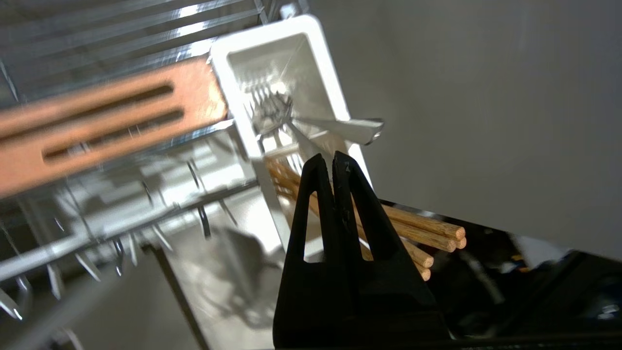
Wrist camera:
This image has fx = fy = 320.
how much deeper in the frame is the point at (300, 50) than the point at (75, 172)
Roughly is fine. 34 millimetres
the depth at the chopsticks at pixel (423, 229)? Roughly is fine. 198 millimetres
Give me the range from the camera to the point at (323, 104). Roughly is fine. 246 millimetres
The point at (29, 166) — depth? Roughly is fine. 195 millimetres
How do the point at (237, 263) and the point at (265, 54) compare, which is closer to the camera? the point at (265, 54)
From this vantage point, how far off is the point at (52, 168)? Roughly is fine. 198 millimetres
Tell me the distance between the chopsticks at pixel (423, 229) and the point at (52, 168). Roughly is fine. 236 millimetres
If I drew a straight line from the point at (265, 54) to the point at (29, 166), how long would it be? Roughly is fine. 168 millimetres
